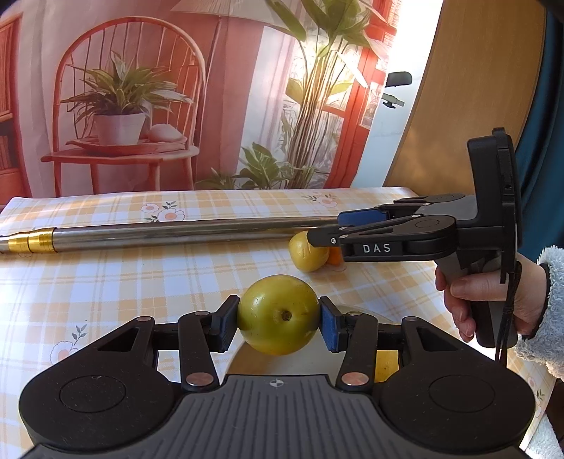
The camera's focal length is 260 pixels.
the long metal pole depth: 0.265 metres
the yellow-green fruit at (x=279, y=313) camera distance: 0.124 metres
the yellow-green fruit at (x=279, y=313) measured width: 0.042 metres
